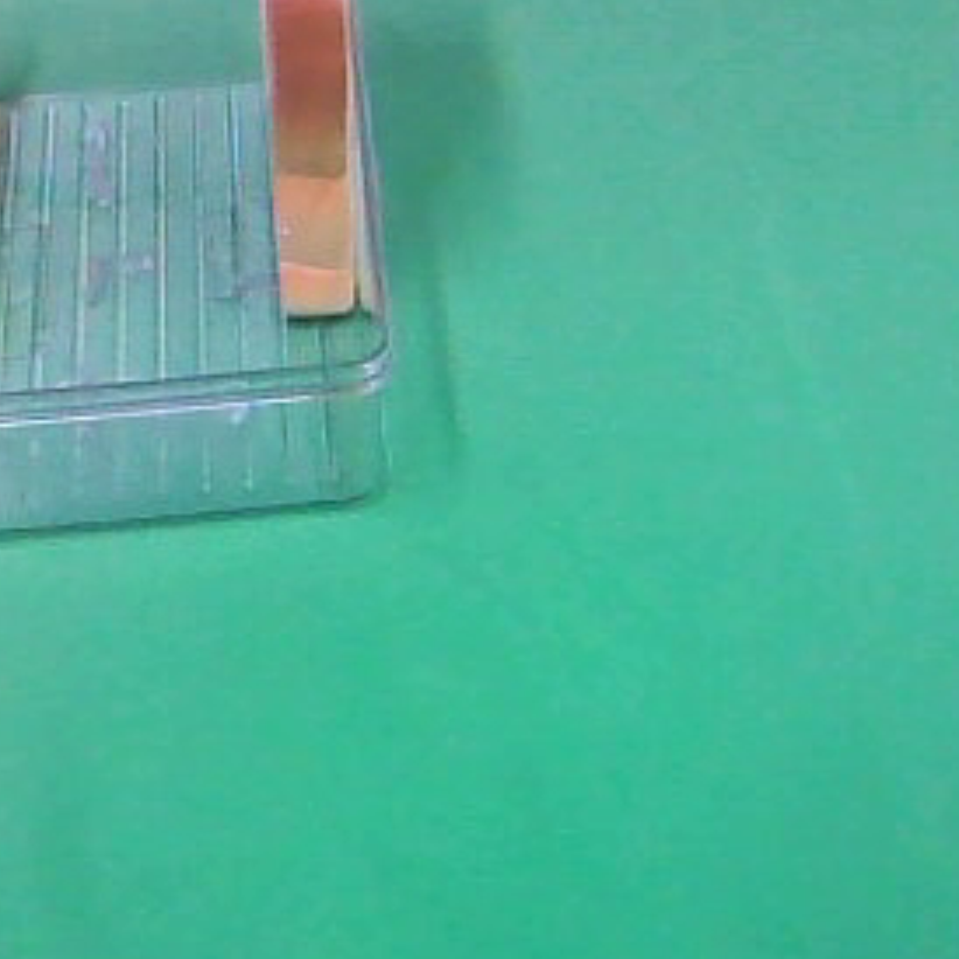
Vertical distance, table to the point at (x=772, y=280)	0.0 inches.
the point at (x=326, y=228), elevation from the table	1.3 inches.
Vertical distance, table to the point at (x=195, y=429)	1.4 inches.
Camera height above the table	13.0 inches.
